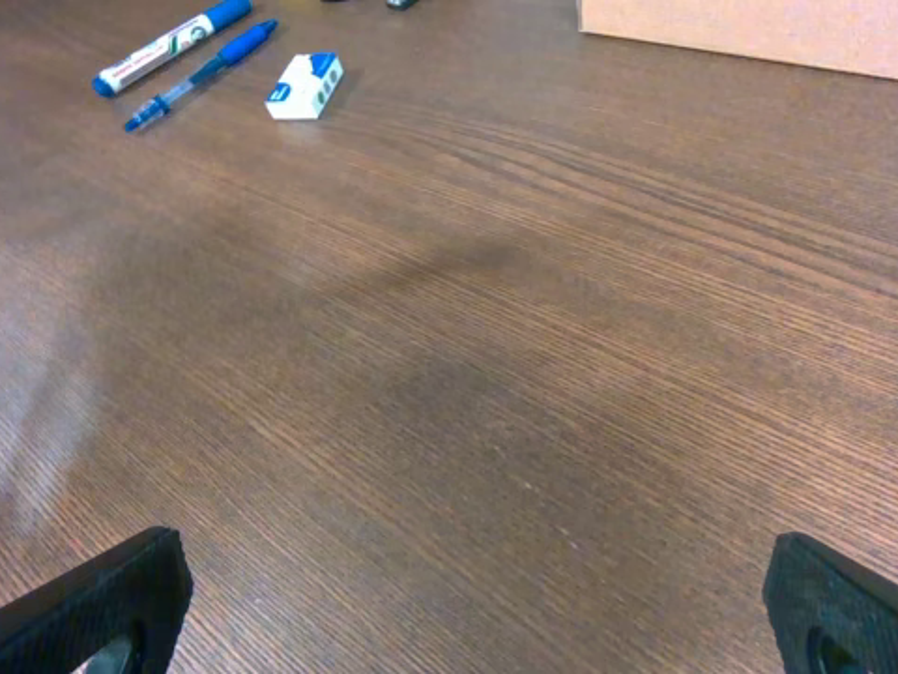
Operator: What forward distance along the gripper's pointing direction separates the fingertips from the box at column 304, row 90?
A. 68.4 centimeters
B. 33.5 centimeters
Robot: B
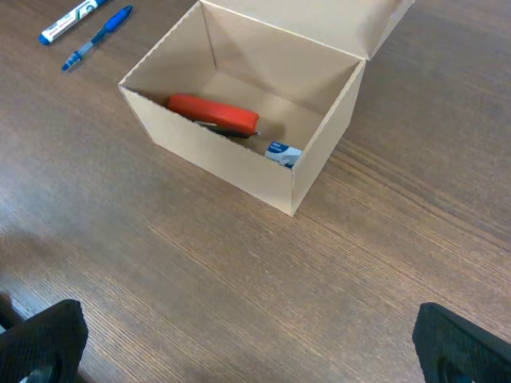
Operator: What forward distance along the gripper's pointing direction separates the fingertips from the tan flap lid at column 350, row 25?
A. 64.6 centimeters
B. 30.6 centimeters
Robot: B
